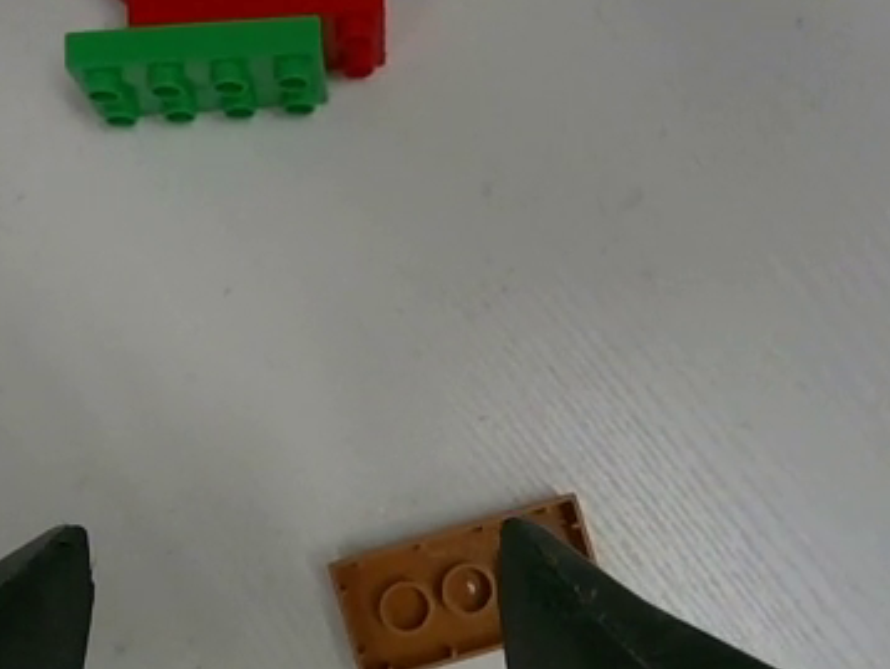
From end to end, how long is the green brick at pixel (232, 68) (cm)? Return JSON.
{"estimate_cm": 6.3}

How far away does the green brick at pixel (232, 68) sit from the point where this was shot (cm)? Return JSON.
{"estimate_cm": 24.2}

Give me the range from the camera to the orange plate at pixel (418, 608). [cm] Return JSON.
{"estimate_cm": 24.7}

